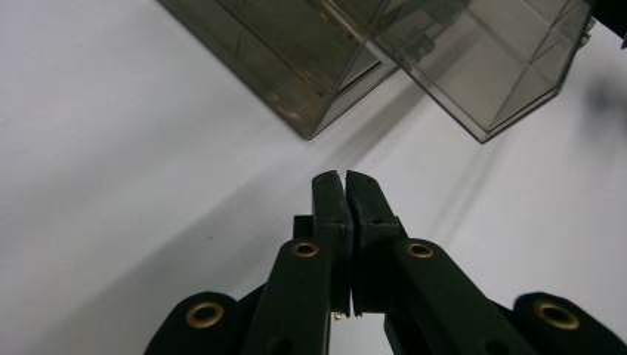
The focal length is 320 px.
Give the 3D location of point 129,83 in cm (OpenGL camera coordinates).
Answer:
(-9.4, 4.8, -16.3)

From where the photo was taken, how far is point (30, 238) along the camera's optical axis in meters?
0.120

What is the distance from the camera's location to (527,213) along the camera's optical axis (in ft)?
0.729

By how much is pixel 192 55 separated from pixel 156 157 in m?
0.070

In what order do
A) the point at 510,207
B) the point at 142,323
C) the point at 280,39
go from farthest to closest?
the point at 510,207 → the point at 280,39 → the point at 142,323

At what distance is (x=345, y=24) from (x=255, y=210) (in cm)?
9.1

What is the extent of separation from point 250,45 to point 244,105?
0.033 metres

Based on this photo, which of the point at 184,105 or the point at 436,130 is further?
the point at 436,130

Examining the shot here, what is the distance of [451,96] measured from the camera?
0.123 m

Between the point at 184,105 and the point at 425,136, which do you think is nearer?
the point at 184,105

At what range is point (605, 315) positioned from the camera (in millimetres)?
203

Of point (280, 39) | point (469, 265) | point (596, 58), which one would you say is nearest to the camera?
point (280, 39)

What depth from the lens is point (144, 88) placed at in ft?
0.540

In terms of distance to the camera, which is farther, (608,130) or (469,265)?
(608,130)

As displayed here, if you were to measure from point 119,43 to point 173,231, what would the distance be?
4.34 inches

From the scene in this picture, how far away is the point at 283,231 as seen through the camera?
0.511 ft

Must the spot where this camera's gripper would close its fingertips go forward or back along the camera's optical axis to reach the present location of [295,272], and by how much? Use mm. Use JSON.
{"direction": "back", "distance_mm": 50}

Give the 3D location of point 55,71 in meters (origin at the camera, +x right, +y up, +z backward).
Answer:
(-0.124, 0.051, -0.152)

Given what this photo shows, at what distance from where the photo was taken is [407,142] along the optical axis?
214mm

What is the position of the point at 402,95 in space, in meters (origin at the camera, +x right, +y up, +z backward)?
(0.065, 0.060, -0.235)

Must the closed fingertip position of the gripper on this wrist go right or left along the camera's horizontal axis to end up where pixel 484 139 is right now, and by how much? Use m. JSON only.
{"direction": "right", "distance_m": 0.055}

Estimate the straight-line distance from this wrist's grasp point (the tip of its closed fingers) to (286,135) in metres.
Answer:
0.079

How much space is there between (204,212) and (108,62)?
3.74 inches

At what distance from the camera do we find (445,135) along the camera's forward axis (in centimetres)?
23.1

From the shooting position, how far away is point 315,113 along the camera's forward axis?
163 mm

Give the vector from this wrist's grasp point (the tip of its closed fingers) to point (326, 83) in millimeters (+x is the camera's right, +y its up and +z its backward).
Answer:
(-4, 51, -34)

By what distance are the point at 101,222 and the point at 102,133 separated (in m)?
0.043
